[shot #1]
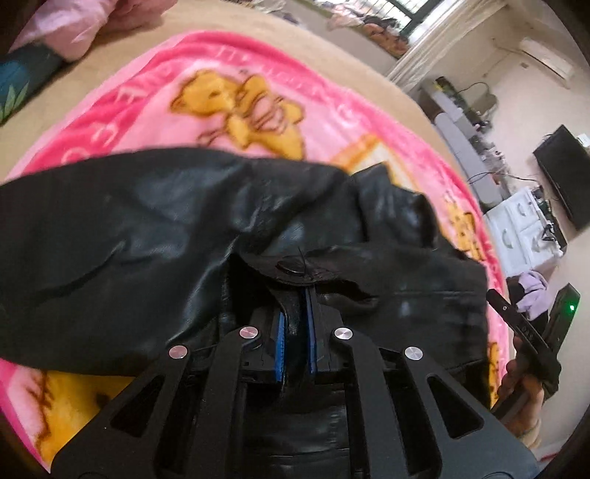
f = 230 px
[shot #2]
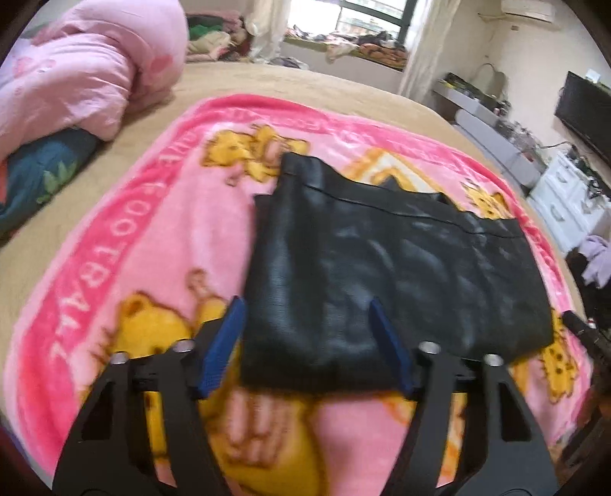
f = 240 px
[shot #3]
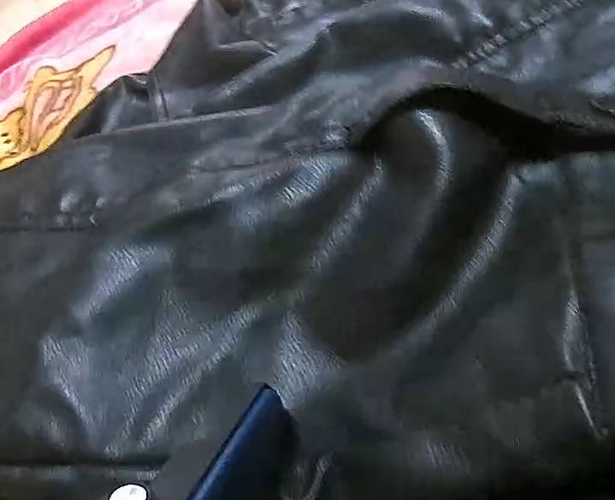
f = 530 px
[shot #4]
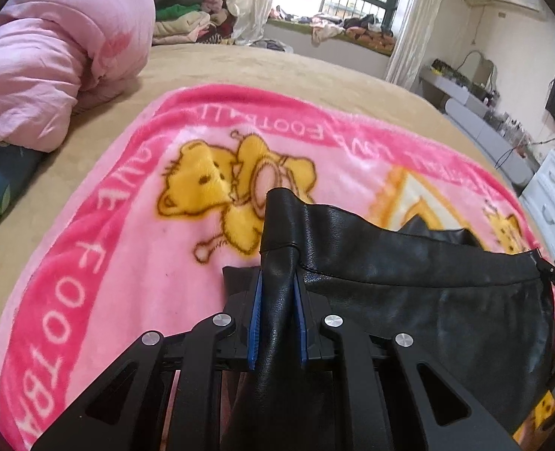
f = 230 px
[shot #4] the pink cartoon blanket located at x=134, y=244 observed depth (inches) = 7
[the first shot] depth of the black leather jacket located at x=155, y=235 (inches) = 5
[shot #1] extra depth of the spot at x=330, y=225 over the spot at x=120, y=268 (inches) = 4
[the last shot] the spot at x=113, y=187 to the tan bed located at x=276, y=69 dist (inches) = 31
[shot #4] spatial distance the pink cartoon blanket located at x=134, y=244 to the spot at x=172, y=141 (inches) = 7
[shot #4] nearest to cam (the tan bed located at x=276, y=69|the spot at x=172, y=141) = spot at x=172, y=141
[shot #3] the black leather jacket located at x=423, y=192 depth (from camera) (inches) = 5
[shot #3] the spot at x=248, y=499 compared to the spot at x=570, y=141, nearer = spot at x=248, y=499
